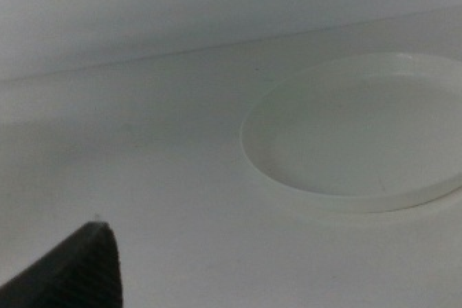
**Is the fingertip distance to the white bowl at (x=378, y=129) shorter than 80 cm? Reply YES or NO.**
YES

